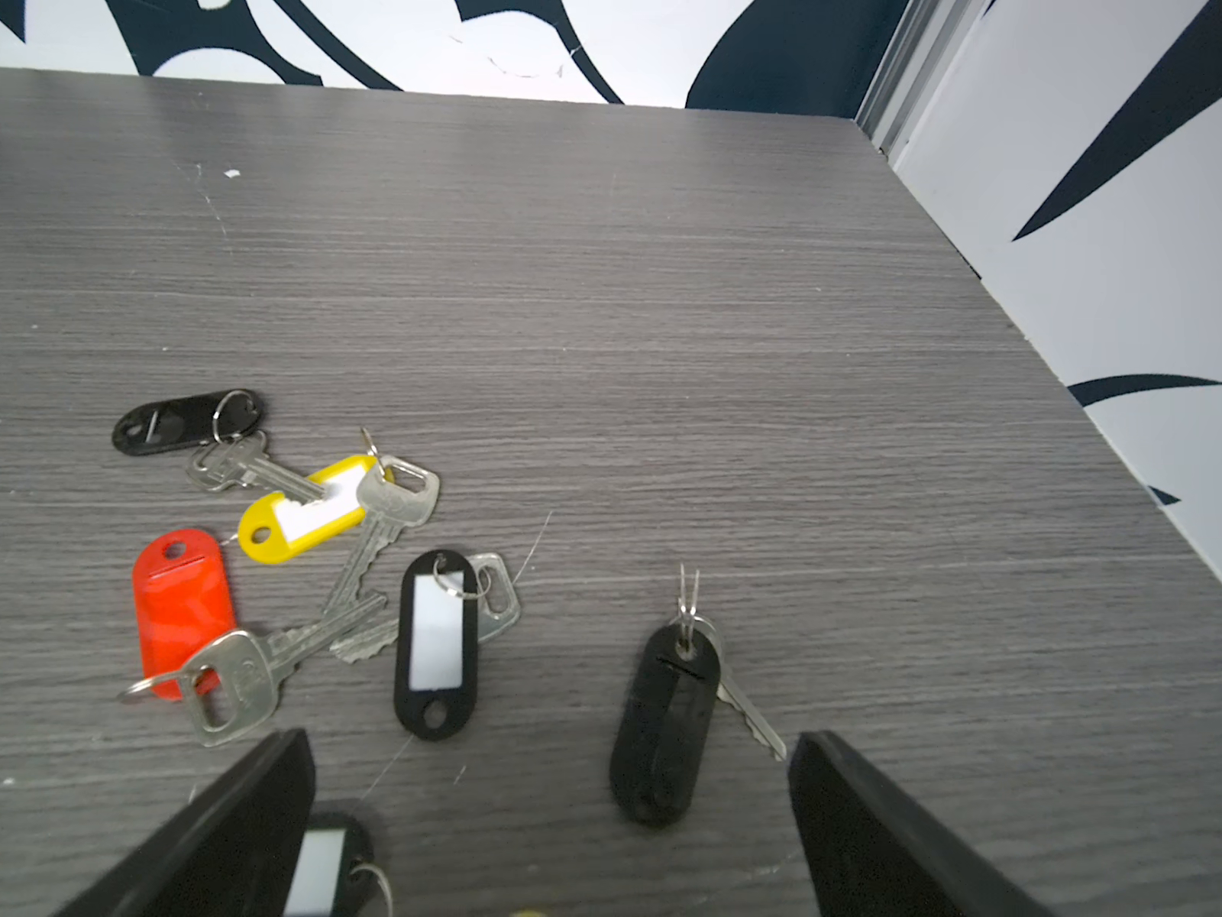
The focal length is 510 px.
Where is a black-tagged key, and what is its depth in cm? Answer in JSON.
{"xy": [665, 714], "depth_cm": 13.9}
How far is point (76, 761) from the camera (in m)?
0.13
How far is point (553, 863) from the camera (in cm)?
12.3
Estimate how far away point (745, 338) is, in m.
0.24
